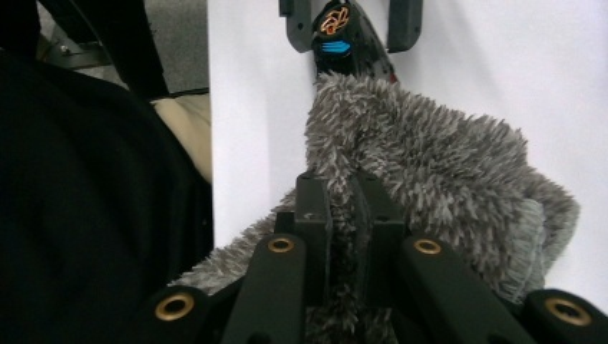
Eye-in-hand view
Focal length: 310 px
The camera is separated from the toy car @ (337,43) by 16cm.
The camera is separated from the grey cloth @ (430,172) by 11cm.
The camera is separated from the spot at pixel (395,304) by 7cm.
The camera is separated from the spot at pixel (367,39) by 16cm.
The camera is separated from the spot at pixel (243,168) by 20cm.
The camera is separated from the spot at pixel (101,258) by 22cm.
